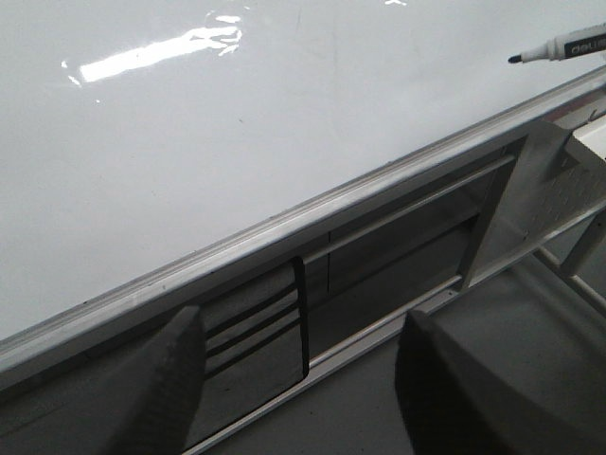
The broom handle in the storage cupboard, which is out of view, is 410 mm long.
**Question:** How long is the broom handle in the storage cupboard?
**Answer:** 410 mm

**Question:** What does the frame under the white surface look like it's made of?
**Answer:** Metal, by the look of it.

**Question:** What's the camera's distance to the spot at column 112, row 377? Roughly is fine. Use a full sentence.
**Answer:** Seen from the camera, the spot at column 112, row 377 lies at a depth of 8 centimeters.

**Question:** Could you tell me how far apart the board at column 238, row 142 and the spot at column 371, row 42 really are? Roughly is fine. Use a full sentence.
**Answer:** The distance from the board at column 238, row 142 to the spot at column 371, row 42 is 13 centimeters.

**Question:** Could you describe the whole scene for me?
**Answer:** A glossy white surface with a pale rim fills the upper part of the view, with bright light reflecting off it and a marker near the right edge. Below it is a dim area with a metal frame and a grey floor. Two blurry dark gripper fingers reach in from the bottom.

**Question:** the depth at the board at column 238, row 142? Roughly is fine. Use a full sentence.
**Answer:** As far as I can tell, the board at column 238, row 142 is 33 centimeters from the camera.

**Question:** What's the distance from my viewpoint to the spot at column 563, row 216? Roughly is fine. Use a full sentence.
**Answer:** From where the picture was taken, the spot at column 563, row 216 is about 83 centimeters away.

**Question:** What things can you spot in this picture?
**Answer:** I can see a glossy white board, a marker, a metal frame with a ledge, and two dark gripper fingers.

